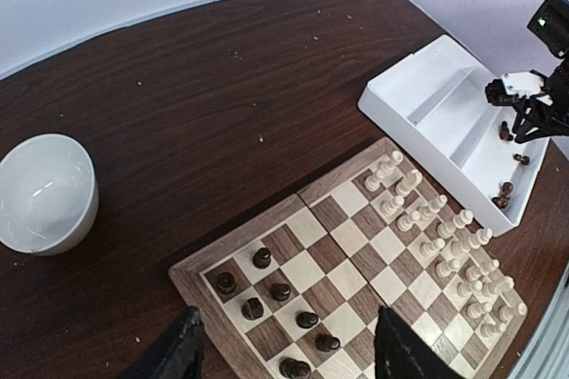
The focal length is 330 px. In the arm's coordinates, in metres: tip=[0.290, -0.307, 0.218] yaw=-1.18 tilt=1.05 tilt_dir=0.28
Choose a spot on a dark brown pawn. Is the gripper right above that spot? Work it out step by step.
Dark brown pawn: pixel (253, 310)
Going straight down, the gripper lands at: (250, 343)
Offset right in the image ≈ 0.000 m
Offset up in the image ≈ 0.027 m
Image right, in the arm's axes = (cos(yaw), sin(yaw)) = (cos(-1.18), sin(-1.18)) = (0.381, -0.925)
Image up, in the arm's axes = (-sin(yaw), cos(yaw)) = (0.925, 0.381)
Move = offset right × image right + offset up × image up = 0.000 × (0.381, -0.925) + 0.027 × (0.925, 0.381) = (0.025, 0.010) m
Target = tip + move = (0.290, -0.307) + (0.025, 0.010) = (0.315, -0.297) m
Length of the move = √(0.025² + 0.010²) = 0.027 m
Lined up (within 0.02 m)? 0.027 ≥ 0.02, so no
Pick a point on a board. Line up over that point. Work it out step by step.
Board: pixel (344, 257)
Going straight down, the gripper lands at: (250, 343)
Offset right in the image ≈ 0.084 m
Offset up in the image ≈ 0.080 m
Image right, in the arm's axes = (cos(yaw), sin(yaw)) = (cos(-1.18), sin(-1.18)) = (0.381, -0.925)
Image up, in the arm's axes = (-sin(yaw), cos(yaw)) = (0.925, 0.381)
Move = offset right × image right + offset up × image up = 0.084 × (0.381, -0.925) + 0.080 × (0.925, 0.381) = (0.106, -0.047) m
Target = tip + move = (0.290, -0.307) + (0.106, -0.047) = (0.396, -0.354) m
Length of the move = √(0.106² + (-0.047)²) = 0.116 m
Lined up to begin with (within 0.02 m)? 0.116 ≥ 0.02, so no
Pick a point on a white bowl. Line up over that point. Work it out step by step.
White bowl: pixel (42, 191)
Going straight down, the gripper lands at: (250, 343)
Offset right in the image ≈ -0.223 m
Offset up in the image ≈ 0.112 m
Image right, in the arm's axes = (cos(yaw), sin(yaw)) = (cos(-1.18), sin(-1.18)) = (0.381, -0.925)
Image up, in the arm's axes = (-sin(yaw), cos(yaw)) = (0.925, 0.381)
Move = offset right × image right + offset up × image up = -0.223 × (0.381, -0.925) + 0.112 × (0.925, 0.381) = (0.019, 0.249) m
Target = tip + move = (0.290, -0.307) + (0.019, 0.249) = (0.309, -0.058) m
Length of the move = √(0.019² + 0.249²) = 0.250 m
Lined up to begin with (within 0.02 m)? 0.250 ≥ 0.02, so no
